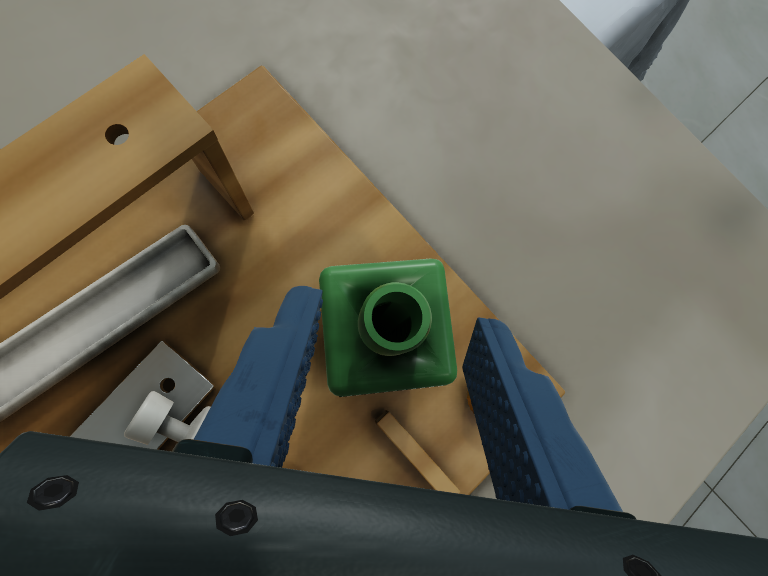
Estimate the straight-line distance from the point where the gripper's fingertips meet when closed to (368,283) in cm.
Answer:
3.1

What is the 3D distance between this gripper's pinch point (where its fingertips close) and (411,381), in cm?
3.1

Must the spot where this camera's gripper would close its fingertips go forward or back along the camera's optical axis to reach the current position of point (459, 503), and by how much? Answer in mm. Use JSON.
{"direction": "back", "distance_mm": 89}

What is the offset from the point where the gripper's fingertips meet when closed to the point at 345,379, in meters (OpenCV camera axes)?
(-0.018, 0.020, 0.018)

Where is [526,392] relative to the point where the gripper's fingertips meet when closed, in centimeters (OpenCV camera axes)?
(3.1, 1.2, -3.9)

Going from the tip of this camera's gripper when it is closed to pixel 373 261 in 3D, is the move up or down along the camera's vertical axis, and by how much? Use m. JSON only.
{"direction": "up", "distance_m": 0.030}

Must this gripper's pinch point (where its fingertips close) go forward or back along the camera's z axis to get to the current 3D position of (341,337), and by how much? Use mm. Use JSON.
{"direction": "forward", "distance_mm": 21}

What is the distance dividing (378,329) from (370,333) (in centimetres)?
12.6

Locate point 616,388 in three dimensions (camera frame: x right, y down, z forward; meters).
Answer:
(0.151, 0.065, 0.303)

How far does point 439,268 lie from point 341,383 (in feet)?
0.189

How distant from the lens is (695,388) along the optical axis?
1.012ft

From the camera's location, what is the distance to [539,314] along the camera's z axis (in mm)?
306

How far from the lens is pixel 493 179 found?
1.050 feet

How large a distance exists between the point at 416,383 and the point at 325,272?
0.054m

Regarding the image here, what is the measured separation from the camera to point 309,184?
0.297 meters

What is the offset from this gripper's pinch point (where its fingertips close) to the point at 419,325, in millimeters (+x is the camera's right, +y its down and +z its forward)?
(8, -1, 6)

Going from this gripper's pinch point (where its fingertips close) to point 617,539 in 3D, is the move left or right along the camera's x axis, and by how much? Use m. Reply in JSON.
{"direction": "right", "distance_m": 0.028}

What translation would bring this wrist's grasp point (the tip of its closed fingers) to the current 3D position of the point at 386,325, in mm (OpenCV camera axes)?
(-2, 6, 93)

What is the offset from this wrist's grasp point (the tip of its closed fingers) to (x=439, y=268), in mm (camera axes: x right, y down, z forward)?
(18, -21, 30)

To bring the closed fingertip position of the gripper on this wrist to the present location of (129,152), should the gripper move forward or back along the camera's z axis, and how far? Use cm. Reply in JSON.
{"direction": "forward", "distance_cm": 3.3}
